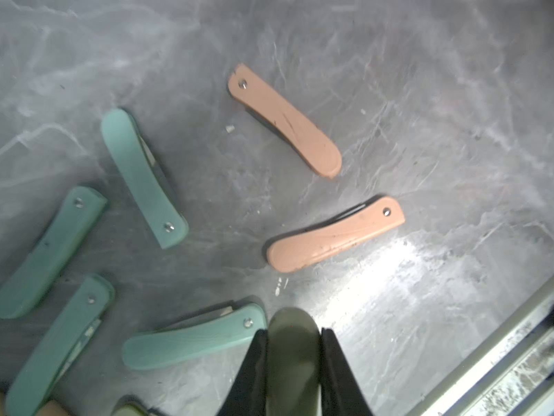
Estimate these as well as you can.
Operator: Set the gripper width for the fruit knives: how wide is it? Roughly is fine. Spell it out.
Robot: two centimetres
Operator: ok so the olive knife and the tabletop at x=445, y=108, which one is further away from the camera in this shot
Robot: the tabletop
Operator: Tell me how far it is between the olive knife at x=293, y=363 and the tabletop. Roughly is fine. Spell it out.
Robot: nineteen centimetres
